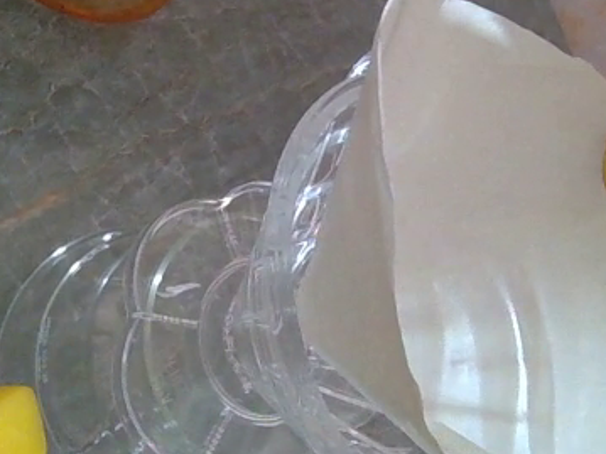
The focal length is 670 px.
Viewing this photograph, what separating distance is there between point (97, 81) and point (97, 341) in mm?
115

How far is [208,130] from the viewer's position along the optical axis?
0.332m

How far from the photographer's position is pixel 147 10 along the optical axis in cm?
31.6

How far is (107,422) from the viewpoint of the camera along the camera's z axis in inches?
10.48

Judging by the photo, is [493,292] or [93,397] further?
[93,397]

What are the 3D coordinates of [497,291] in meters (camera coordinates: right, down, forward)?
(0.041, 0.013, 0.141)

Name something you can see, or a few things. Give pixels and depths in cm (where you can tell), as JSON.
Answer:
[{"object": "dripper", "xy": [196, 356]}, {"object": "white coffee filter", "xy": [500, 221], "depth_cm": 14.2}]

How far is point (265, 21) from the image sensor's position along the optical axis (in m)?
0.378

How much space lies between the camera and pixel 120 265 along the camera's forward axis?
28.5 centimetres

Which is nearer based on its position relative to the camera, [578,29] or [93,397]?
[93,397]

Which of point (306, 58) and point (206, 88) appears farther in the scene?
point (306, 58)

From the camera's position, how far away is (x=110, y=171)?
29.3cm

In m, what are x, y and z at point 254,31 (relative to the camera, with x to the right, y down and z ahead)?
(-0.028, -0.111, 0.370)

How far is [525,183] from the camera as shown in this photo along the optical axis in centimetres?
14.2

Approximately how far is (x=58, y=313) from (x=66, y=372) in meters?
0.023

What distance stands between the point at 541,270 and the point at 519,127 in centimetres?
3.2

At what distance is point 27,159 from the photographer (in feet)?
0.890

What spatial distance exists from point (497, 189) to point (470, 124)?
0.016 m
